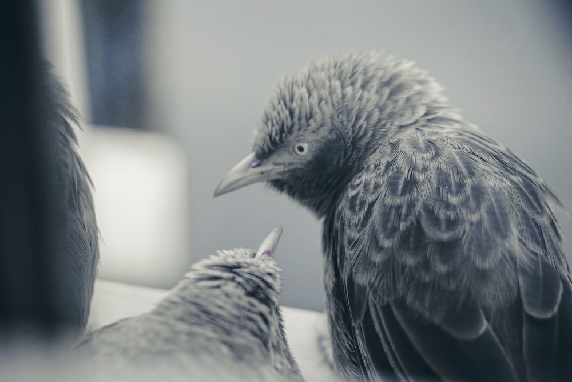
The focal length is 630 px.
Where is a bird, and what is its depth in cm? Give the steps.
Pixel: (68, 209)
Edges: (50, 62), (79, 335)
Size in pixels = √((79 − 50)² + (335 − 62)²) = 275 px
Physical size ≈ 10.0 cm
Depth = focal length × physical size ÷ size in pixels = 630 × 10.0 ÷ 275 = 22.9 cm
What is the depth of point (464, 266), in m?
0.19
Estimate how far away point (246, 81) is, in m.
0.22
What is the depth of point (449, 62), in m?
0.21
